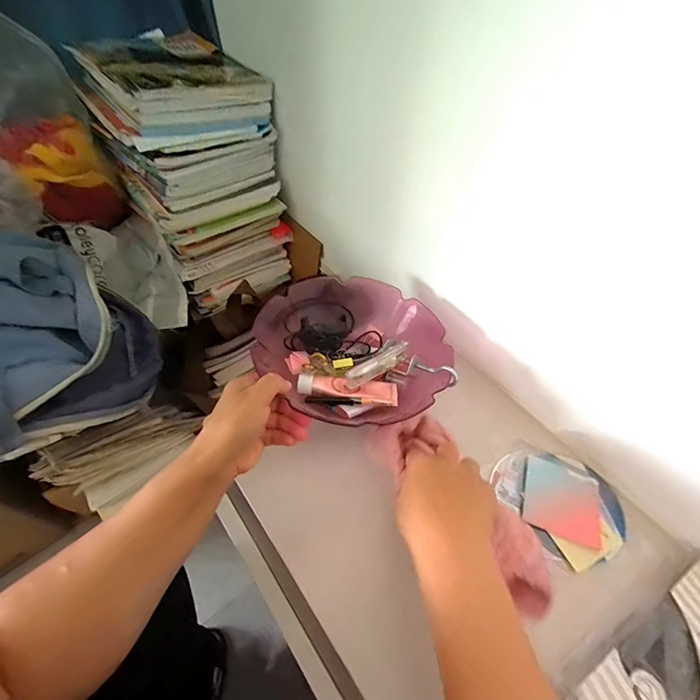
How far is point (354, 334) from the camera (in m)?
0.43
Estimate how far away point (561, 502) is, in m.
0.41
